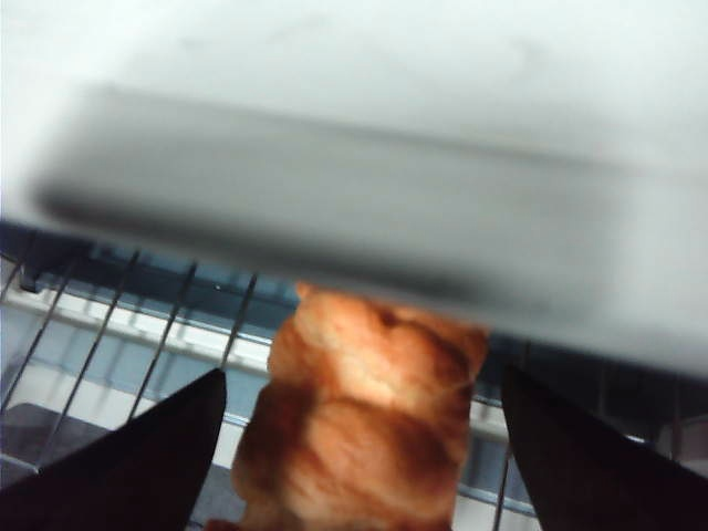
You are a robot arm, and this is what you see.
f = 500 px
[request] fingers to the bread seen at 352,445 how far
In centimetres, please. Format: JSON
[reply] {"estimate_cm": 2.4}
